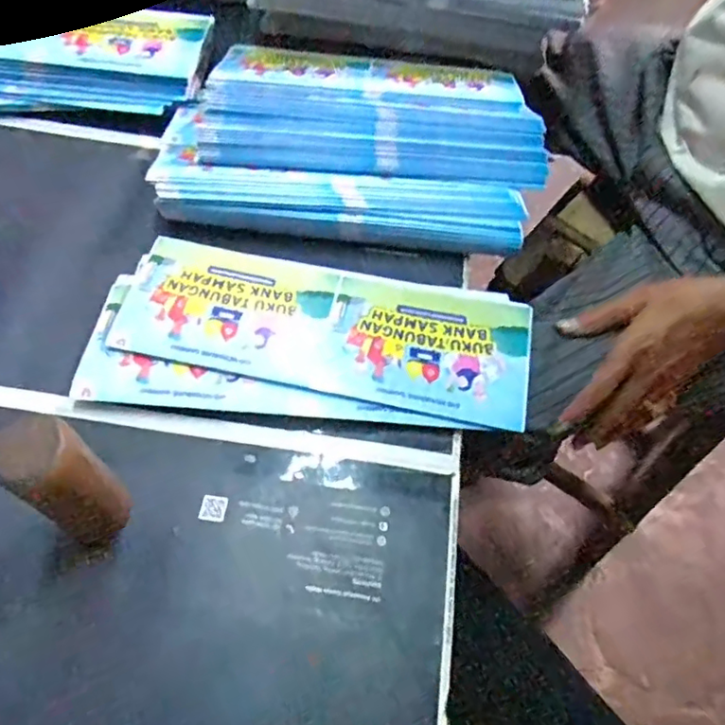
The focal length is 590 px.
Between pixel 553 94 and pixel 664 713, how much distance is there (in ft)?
3.491

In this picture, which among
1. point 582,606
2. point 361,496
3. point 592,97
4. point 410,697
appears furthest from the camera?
point 582,606

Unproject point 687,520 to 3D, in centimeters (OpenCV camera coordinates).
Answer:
(67.6, 32.8, 122.3)

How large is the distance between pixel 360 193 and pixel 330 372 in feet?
0.546

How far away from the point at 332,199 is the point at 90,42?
313mm

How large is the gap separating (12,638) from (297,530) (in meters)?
0.179

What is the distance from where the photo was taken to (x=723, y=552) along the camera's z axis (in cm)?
119.8

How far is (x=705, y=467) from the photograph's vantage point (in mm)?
1286

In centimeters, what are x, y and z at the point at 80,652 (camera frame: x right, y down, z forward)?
(-16.9, 17.4, 35.3)

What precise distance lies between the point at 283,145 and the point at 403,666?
0.421 metres

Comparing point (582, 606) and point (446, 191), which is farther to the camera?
point (582, 606)

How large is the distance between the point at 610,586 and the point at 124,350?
41.78 inches

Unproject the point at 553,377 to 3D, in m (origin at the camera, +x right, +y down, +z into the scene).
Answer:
(0.180, 0.014, 0.556)

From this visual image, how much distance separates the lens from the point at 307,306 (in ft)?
1.508

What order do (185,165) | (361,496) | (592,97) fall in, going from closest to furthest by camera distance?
(361,496) → (185,165) → (592,97)

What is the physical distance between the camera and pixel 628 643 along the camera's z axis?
1.097 m

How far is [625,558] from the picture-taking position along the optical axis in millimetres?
1161

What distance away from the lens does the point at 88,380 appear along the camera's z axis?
418 millimetres

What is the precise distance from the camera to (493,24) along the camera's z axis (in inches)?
24.46

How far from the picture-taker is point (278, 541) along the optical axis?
0.379 m

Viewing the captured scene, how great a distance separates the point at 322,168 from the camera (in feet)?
1.683

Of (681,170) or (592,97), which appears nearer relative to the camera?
(681,170)
